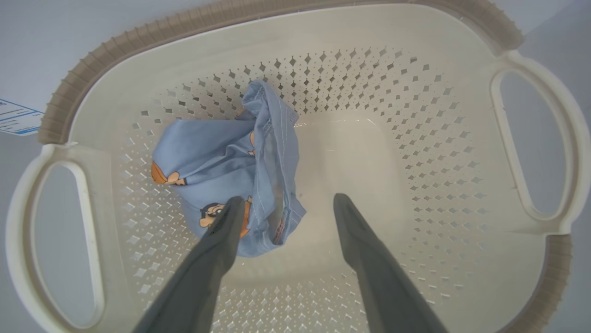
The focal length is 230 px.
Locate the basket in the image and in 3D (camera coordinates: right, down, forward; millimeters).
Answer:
[415, 42], at (78, -77, 144)

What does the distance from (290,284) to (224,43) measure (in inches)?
8.67

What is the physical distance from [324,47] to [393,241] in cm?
19.4

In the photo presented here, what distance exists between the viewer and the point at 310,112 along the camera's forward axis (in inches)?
8.89

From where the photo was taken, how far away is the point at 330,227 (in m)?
0.24

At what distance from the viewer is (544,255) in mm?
116

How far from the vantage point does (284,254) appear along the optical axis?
0.776 ft

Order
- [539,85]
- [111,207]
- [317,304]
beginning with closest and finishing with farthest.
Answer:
[539,85] < [111,207] < [317,304]

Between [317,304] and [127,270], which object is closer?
[127,270]

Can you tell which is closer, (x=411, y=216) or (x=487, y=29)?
(x=487, y=29)

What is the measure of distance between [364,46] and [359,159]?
123 millimetres

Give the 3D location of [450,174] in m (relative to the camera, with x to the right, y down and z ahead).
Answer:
(0.123, 0.010, 0.177)

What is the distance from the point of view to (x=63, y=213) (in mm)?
255

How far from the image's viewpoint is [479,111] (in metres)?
0.14

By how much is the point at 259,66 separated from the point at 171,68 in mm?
57

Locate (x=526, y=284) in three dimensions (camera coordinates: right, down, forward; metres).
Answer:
(0.132, 0.070, 0.121)

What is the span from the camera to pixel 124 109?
0.15m

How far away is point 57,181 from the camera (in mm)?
261
